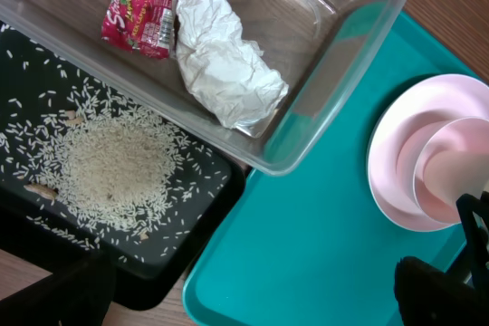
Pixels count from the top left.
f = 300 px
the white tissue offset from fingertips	Left: 2 centimeters, then up: 2 centimeters, then forward: 19 centimeters.
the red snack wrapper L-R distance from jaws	Left: 10 centimeters.
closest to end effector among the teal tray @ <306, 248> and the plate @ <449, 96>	The teal tray.
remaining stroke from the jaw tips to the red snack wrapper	21 centimeters.
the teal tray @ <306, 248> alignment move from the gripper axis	Right: 6 centimeters, then down: 18 centimeters.
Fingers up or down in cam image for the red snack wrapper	Up.
